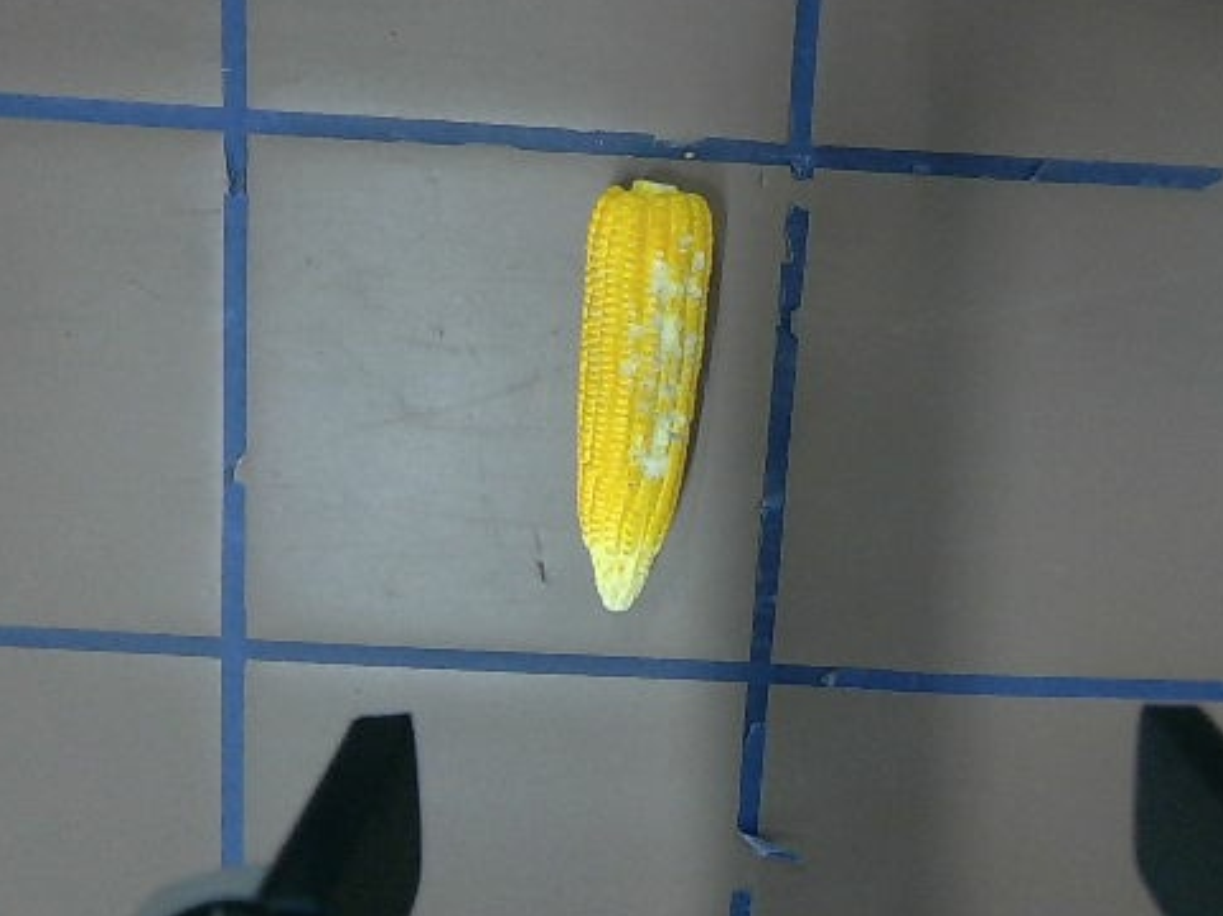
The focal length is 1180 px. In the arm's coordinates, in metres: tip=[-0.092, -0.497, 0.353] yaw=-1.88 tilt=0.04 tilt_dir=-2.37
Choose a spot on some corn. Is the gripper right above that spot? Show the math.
Corn: pixel (649, 265)
Spot straight below the gripper: (685, 355)
Gap right in the image ≈ -0.014 m
Gap up in the image ≈ 0.037 m
Image right, in the arm's axes = (cos(yaw), sin(yaw)) = (cos(-1.88), sin(-1.88)) = (-0.304, -0.953)
Image up, in the arm's axes = (-sin(yaw), cos(yaw)) = (0.953, -0.304)
Move = gap right × image right + gap up × image up = -0.014 × (-0.304, -0.953) + 0.037 × (0.953, -0.304) = (0.040, 0.002) m
Target = tip + move = (-0.092, -0.497) + (0.040, 0.002) = (-0.052, -0.495) m
Distance to move = √(0.040² + 0.002²) = 0.040 m
Lined up (within 0.02 m)? 0.040 ≥ 0.02, so no
